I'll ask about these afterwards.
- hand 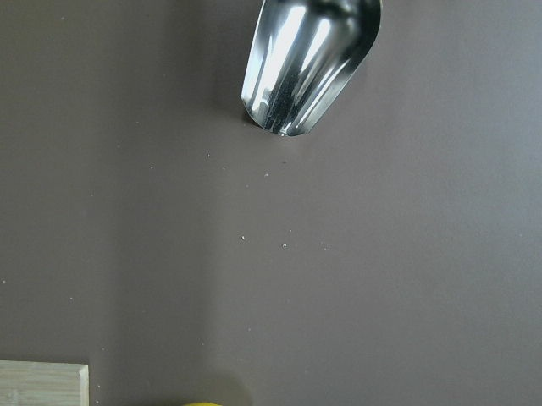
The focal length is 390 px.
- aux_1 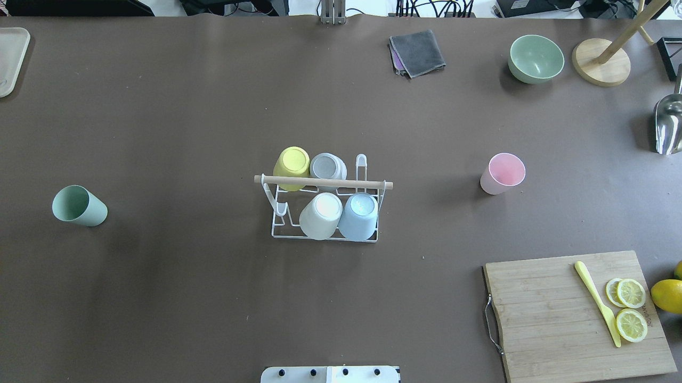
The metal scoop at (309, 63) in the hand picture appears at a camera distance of 13.1 inches.
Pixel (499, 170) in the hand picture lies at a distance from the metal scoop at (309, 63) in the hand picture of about 8.0 inches.
